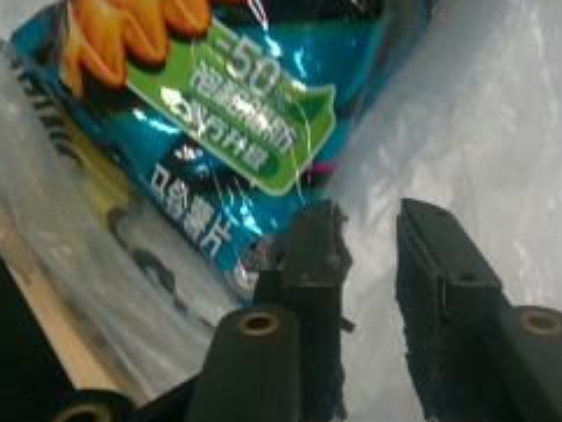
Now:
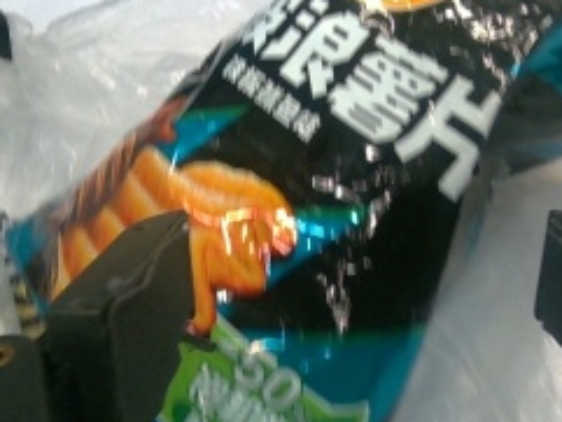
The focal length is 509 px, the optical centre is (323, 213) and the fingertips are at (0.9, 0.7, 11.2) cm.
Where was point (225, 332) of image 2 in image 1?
[218, 32]
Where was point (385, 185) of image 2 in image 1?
out of view
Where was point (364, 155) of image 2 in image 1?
out of view
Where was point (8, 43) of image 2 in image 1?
out of view
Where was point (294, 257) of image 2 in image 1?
out of view
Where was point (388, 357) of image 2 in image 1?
[352, 44]
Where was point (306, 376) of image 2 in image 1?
[285, 63]
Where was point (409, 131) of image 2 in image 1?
out of view
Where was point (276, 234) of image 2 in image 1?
out of view
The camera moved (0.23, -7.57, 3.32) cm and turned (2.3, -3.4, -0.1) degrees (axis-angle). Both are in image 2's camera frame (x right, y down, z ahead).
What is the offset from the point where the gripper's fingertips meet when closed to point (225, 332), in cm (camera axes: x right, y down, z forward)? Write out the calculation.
Same point in image 1: (218, 32)
Lens distortion: small
Corrected for the turn = (218, 32) rotated by (-2.3, 3.4, 0.1) degrees = (251, 56)
Disparity in y = 56 − 332 = -276 px
Pixels from centre = 56 − 213 = -157 px
Depth = (focal length × move down − pixels from centre × move ahead) / disparity = (509 × (-7.57) − (-157) × 3.32) / (-276) = (-3853.13 − (-521.24)) / (-276) = -3331.89 / (-276) = 12.1 cm
Right of the camera = (x − centre x) × depth / focal length = (225 − 323) × 12.1 / 509 = -2.3 cm
Down from the camera = (y − centre y) × depth / focal length = (332 − 213) × 12.1 / 509 = 2.8 cm
Offset = (right, down, depth) − fingertips = (-2.3, 2.8, 12.1) − (0.9, 0.7, 11.2) = (-3.2, 2.1, 0.9) cm
Would the fingertips close on that exact spot? no
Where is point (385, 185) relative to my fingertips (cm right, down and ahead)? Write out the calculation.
Same point in image 1: out of view, so can't triangulate
Estimated depth ≈ 11.7 cm
Right of the camera = (x − centre x) × depth / focal length = (385 − 323) × 11.7 / 509 = 1.4 cm
Down from the camera = (y − centre y) × depth / focal length = (185 − 213) × 11.7 / 509 = -0.6 cm
Offset = (right, down, depth) − fingertips = (1.4, -0.6, 11.7) − (0.9, 0.7, 11.2) = (0.5, -1.3, 0.5) cm
Would the fingertips close on that exact spot? maybe
